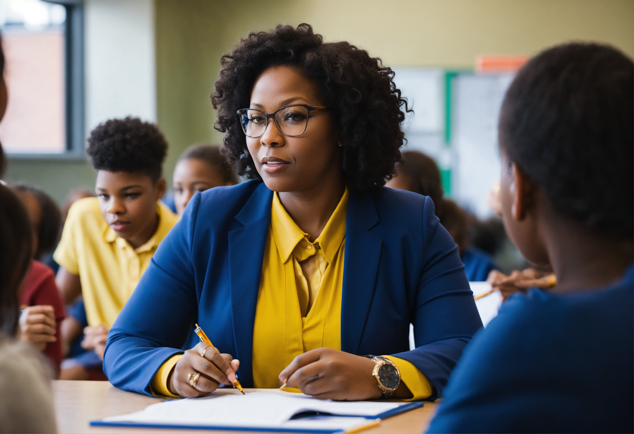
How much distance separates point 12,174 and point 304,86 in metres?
4.75

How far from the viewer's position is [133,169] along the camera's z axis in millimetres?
2562

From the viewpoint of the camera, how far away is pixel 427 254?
1640 millimetres

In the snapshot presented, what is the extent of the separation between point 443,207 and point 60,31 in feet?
14.3

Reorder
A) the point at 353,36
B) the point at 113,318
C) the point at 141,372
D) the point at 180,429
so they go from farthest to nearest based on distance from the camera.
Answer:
the point at 353,36 → the point at 113,318 → the point at 141,372 → the point at 180,429

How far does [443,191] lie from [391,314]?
1.35 m

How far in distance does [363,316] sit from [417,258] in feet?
0.66

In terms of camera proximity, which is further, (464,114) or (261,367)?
(464,114)

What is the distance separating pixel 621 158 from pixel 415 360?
0.77 m

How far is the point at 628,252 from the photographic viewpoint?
85 cm

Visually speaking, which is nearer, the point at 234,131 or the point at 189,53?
the point at 234,131

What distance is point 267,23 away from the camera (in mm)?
6270

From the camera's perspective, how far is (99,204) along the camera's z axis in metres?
2.62

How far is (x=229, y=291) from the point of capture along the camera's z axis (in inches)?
63.9

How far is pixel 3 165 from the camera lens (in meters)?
0.96

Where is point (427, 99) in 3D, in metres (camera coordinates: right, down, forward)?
(1.10, -1.17, 6.48)

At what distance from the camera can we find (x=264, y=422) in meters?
1.15

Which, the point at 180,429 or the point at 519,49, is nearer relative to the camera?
the point at 180,429

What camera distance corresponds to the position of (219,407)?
1271mm

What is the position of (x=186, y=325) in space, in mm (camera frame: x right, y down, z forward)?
(-338, 280, 1673)

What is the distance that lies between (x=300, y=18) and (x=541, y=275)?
441 cm

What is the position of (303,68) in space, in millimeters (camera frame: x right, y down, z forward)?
(-37, -390, 1705)

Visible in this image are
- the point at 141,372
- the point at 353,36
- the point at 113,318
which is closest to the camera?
the point at 141,372
